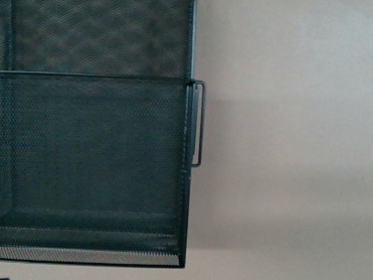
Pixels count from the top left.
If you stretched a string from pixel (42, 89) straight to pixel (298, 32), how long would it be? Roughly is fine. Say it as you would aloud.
thirty-six centimetres
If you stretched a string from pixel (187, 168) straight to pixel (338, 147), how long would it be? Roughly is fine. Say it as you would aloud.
twenty-six centimetres
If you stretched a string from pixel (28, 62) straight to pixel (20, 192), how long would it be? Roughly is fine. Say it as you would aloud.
eighteen centimetres
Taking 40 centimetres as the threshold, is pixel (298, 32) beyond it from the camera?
yes
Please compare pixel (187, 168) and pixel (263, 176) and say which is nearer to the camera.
pixel (187, 168)
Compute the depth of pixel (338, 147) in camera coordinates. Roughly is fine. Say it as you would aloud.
fifty-six centimetres
